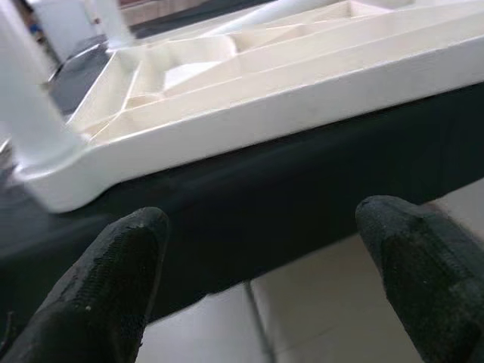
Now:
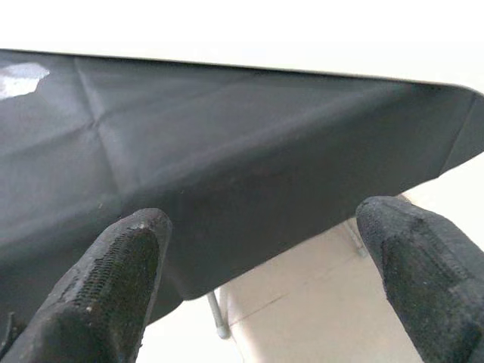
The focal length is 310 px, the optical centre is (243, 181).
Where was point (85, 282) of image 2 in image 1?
on the gripper
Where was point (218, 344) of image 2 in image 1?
out of view
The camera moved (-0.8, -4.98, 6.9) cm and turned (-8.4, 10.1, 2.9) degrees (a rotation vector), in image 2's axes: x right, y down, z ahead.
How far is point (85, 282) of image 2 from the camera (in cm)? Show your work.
Match in image 1: it moves with the camera, so can't triangulate
Depth ≈ 6.2 cm
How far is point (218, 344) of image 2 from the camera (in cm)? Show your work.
Match in image 1: out of view, so can't triangulate
Depth ≈ 79.8 cm
